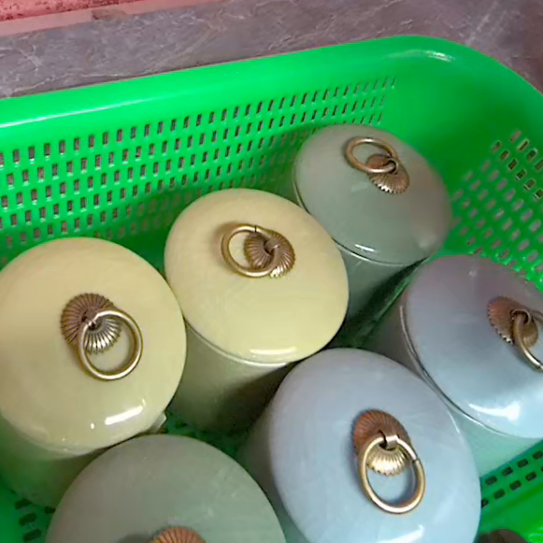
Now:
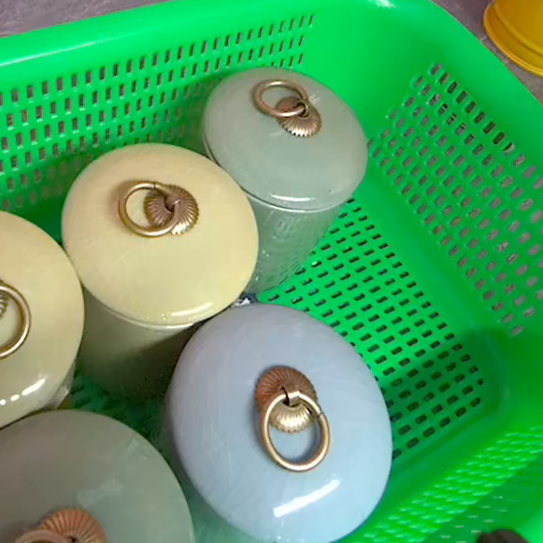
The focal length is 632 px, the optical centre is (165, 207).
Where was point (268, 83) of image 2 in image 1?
[359, 140]
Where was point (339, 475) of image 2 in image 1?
[426, 522]
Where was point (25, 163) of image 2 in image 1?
[119, 198]
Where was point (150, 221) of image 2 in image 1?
[250, 263]
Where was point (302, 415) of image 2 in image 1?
[397, 459]
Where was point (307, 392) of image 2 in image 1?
[402, 438]
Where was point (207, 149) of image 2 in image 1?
[297, 197]
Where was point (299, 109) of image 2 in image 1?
[389, 167]
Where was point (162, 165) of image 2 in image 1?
[261, 211]
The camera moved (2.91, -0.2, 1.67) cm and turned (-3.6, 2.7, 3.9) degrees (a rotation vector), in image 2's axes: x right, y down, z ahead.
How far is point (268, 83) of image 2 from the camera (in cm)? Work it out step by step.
Match in image 1: (359, 140)
Lens distortion: small, but non-square pixels can throw off triangulation
Depth ≈ 30.0 cm
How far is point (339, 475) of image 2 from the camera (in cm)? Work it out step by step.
Match in image 1: (426, 522)
Lens distortion: small, but non-square pixels can throw off triangulation
Depth ≈ 21.1 cm
